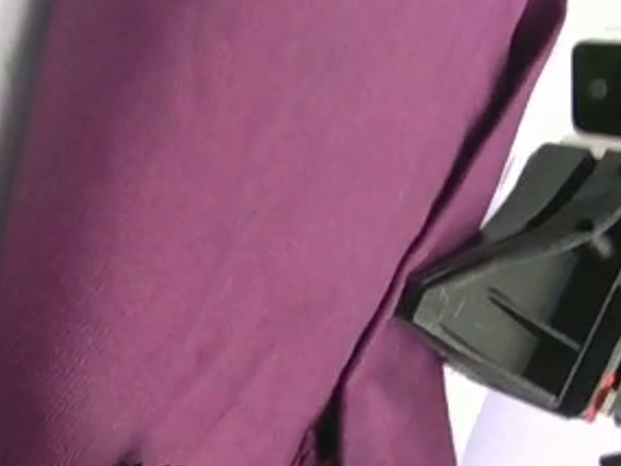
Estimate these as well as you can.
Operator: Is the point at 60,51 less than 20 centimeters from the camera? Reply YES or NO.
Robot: YES
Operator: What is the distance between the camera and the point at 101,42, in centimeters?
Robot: 9.8
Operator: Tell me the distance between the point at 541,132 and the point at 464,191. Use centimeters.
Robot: 16.1
